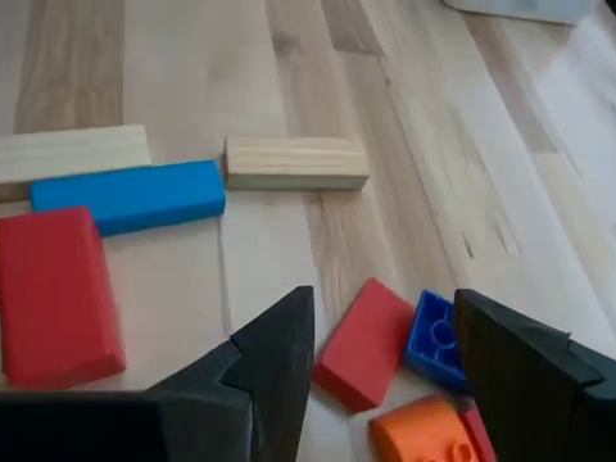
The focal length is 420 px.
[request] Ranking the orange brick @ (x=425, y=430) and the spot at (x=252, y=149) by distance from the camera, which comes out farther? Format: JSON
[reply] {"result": "spot at (x=252, y=149)"}
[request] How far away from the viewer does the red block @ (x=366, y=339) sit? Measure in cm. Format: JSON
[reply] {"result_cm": 17.8}
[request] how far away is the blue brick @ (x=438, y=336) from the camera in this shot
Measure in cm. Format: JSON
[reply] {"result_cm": 18.4}
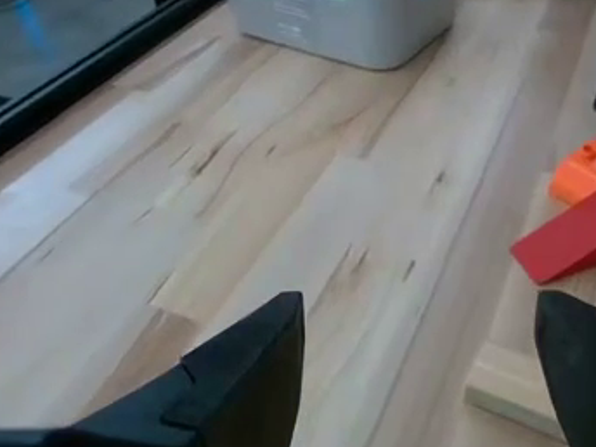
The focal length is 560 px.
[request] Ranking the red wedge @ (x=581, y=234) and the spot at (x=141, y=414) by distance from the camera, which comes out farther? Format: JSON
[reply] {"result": "red wedge @ (x=581, y=234)"}
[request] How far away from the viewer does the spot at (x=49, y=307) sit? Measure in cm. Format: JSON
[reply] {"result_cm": 31.3}
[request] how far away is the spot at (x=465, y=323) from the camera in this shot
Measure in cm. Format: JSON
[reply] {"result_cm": 26.6}
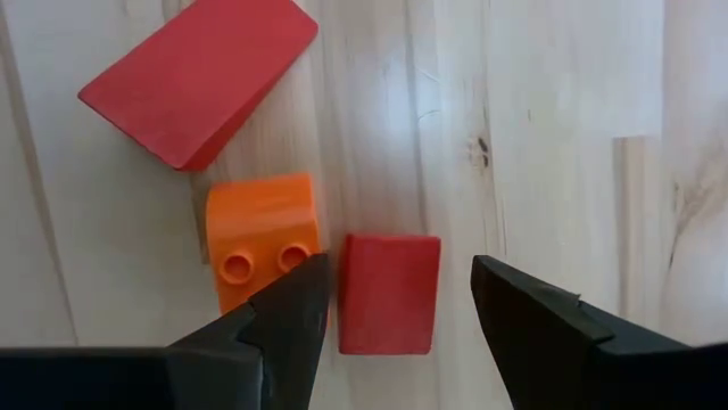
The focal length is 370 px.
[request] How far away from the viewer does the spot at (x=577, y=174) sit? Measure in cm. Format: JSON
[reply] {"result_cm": 13.7}
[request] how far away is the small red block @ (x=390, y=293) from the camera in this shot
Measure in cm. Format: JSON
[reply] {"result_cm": 10.9}
